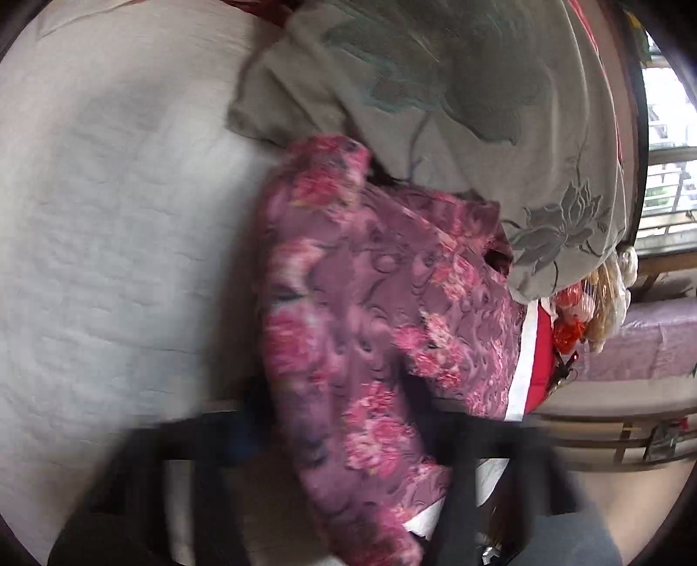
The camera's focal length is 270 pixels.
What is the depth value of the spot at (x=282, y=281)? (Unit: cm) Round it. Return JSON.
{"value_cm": 9}
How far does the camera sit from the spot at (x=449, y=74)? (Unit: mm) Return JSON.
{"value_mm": 131}
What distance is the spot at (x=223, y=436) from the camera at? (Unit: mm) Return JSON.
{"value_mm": 66}
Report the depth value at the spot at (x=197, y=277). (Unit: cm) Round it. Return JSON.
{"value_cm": 12}
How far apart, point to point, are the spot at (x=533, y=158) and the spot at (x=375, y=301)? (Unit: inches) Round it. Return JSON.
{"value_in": 8}
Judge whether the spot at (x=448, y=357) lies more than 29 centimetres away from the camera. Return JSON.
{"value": false}
